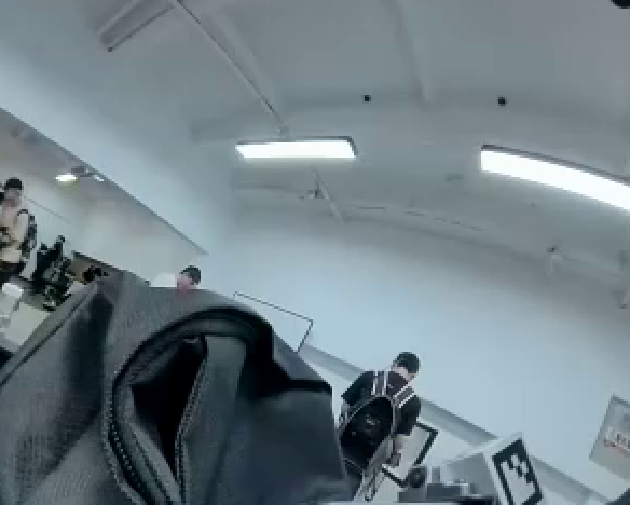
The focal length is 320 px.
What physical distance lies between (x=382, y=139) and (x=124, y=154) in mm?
2653

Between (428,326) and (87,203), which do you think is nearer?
(428,326)

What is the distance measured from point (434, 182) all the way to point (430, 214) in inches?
13.86

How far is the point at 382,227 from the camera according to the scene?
4.110 meters

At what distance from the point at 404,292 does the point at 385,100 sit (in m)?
1.839

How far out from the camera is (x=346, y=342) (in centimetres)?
348.0

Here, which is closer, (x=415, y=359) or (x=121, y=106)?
(x=415, y=359)

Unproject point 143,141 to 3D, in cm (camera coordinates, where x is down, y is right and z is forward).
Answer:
(-139.2, -183.0, 348.6)

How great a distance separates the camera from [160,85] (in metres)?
3.402

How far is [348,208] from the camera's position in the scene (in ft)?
13.561

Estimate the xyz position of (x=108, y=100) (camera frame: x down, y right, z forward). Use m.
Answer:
(-1.808, -2.012, 3.089)

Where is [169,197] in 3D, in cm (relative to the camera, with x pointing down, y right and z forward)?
(-75.1, -170.6, 383.7)

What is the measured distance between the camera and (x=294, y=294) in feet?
12.633

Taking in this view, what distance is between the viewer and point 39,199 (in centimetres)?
443.5

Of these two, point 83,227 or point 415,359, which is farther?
point 83,227

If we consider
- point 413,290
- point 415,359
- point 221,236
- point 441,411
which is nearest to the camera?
point 415,359

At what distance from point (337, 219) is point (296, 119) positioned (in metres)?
1.250

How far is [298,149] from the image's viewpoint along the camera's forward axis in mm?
3007

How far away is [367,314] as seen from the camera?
142.08 inches

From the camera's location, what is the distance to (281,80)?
3.174 m

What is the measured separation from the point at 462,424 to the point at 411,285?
1.456m

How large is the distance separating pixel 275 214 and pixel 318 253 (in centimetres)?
85.2

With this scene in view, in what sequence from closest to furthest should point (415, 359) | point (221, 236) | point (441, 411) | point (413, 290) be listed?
point (415, 359)
point (441, 411)
point (413, 290)
point (221, 236)
